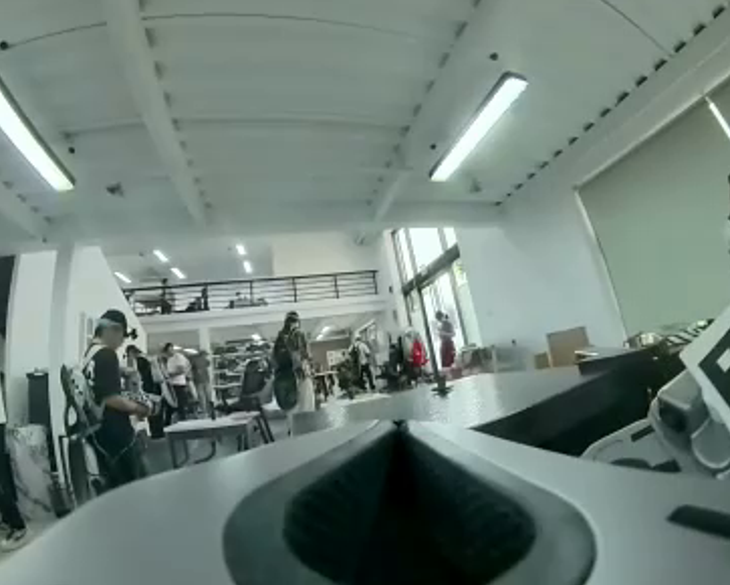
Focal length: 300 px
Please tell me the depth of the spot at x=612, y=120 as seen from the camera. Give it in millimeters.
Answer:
2302 millimeters from the camera.
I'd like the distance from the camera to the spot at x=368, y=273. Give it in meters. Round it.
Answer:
4.88 meters or so.
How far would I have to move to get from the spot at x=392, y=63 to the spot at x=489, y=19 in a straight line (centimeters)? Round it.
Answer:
They're about 71 centimeters apart.
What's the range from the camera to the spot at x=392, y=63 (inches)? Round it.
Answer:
Approximately 70 inches.
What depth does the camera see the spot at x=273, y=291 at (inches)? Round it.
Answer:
It's 186 inches away.
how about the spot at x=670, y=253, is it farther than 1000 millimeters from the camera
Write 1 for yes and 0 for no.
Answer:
1
